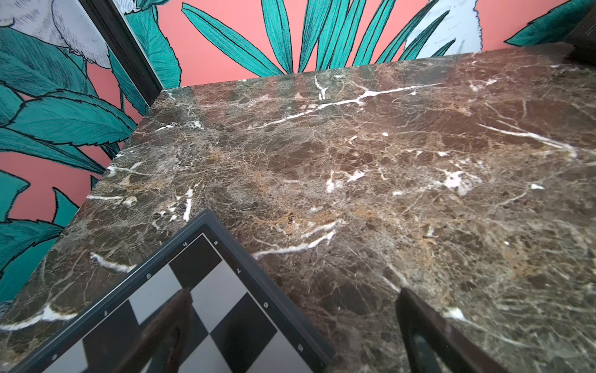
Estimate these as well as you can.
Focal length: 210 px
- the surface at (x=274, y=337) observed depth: 11 centimeters
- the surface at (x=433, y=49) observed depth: 38 centimeters
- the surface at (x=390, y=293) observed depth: 15 centimeters
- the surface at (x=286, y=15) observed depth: 34 centimeters
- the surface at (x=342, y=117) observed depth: 28 centimeters
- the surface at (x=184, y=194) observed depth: 23 centimeters
